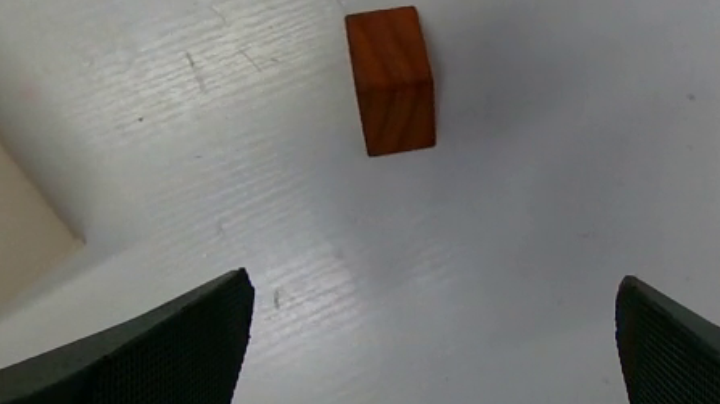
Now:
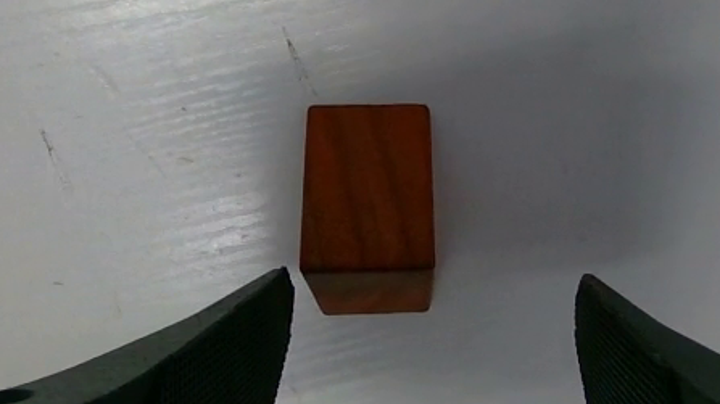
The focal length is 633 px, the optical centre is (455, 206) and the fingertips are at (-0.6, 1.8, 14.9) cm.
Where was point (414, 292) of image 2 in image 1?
[424, 118]
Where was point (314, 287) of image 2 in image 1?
[364, 117]
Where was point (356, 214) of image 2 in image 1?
[384, 64]
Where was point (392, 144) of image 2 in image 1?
[397, 27]
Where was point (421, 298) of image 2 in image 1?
[429, 127]
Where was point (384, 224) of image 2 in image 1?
[401, 65]
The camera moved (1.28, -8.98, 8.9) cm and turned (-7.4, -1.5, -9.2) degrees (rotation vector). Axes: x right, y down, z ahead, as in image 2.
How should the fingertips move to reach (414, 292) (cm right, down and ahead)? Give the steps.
Match in image 1: (424, 118)
Lens distortion: small
Without the rotation = (424, 118) rotated by (7.4, 1.5, 9.2) degrees = (461, 30)
Parallax in y = 30 - 292 = -262 px
Pixels from centre = 30 - 206 = -176 px
Depth = (focal length · move down - pixels from centre · move ahead) / parallax = (633 · (-8.98) - (-176) · 8.9) / (-262) = (-5684.34 - (-1566.4)) / (-262) = -4117.94 / (-262) = 15.7 cm
Right of the camera = (x - centre x) · depth / focal length = (414 - 455) · 15.7 / 633 = -1.0 cm
Down from the camera = (y - centre y) · depth / focal length = (292 - 206) · 15.7 / 633 = 2.1 cm
Offset = (right, down, depth) - fingertips = (-1.0, 2.1, 15.7) - (-0.6, 1.8, 14.9) = (-0.4, 0.3, 0.8) cm
Would the fingertips close on that exact spot? yes
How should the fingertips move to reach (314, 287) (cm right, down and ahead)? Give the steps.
Match in image 1: (364, 117)
Lens distortion: small
Without the rotation = (364, 117) rotated by (7.4, 1.5, 9.2) degrees = (401, 20)
Parallax in y = 20 - 287 = -267 px
Pixels from centre = 20 - 206 = -186 px
Depth = (focal length · move down - pixels from centre · move ahead) / parallax = (633 · (-8.98) - (-186) · 8.9) / (-267) = (-5684.34 - (-1655.4)) / (-267) = -4028.94 / (-267) = 15.1 cm
Right of the camera = (x - centre x) · depth / focal length = (314 - 455) · 15.1 / 633 = -3.4 cm
Down from the camera = (y - centre y) · depth / focal length = (287 - 206) · 15.1 / 633 = 1.9 cm
Offset = (right, down, depth) - fingertips = (-3.4, 1.9, 15.1) - (-0.6, 1.8, 14.9) = (-2.8, 0.1, 0.2) cm
Would the fingertips close on that exact spot? maybe
